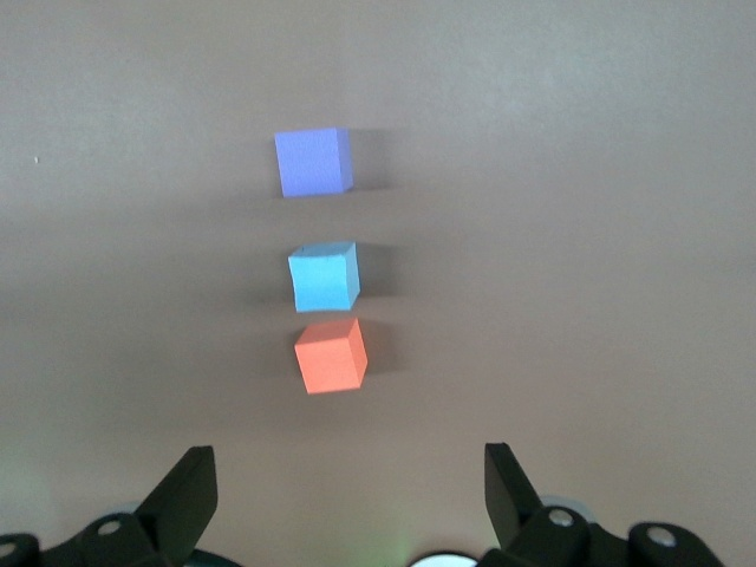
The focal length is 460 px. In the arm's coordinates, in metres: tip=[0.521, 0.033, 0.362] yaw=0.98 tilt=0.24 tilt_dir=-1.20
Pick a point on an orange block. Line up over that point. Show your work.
Orange block: pixel (332, 357)
Where the gripper would land: (414, 237)
Offset right in the picture ≈ -0.084 m
Offset up in the picture ≈ -0.121 m
Picture right, in the arm's axes = (cos(yaw), sin(yaw)) = (cos(0.98), sin(0.98)) = (0.557, 0.830)
Picture up, in the arm's axes = (-sin(yaw), cos(yaw)) = (-0.830, 0.557)
Move = offset right · picture right + offset up · picture up = -0.084 · (0.557, 0.830) + (-0.121) · (-0.830, 0.557) = (0.054, -0.137) m
New position = tip + move = (0.521, 0.033) + (0.054, -0.137) = (0.575, -0.104) m
Length of the move = √(0.054² + (-0.137)²) = 0.147 m
Lined up to begin with (within 0.02 m)? 0.147 ≥ 0.02, so no
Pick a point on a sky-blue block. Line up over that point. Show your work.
Sky-blue block: pixel (324, 268)
Where the gripper would land: (414, 237)
Offset right in the picture ≈ -0.087 m
Offset up in the picture ≈ -0.021 m
Picture right, in the arm's axes = (cos(yaw), sin(yaw)) = (cos(0.98), sin(0.98)) = (0.557, 0.830)
Picture up, in the arm's axes = (-sin(yaw), cos(yaw)) = (-0.830, 0.557)
Move = offset right · picture right + offset up · picture up = -0.087 · (0.557, 0.830) + (-0.021) · (-0.830, 0.557) = (-0.031, -0.084) m
New position = tip + move = (0.521, 0.033) + (-0.031, -0.084) = (0.490, -0.051) m
Length of the move = √((-0.031)² + (-0.084)²) = 0.090 m
Lined up to begin with (within 0.02 m)? 0.090 ≥ 0.02, so no
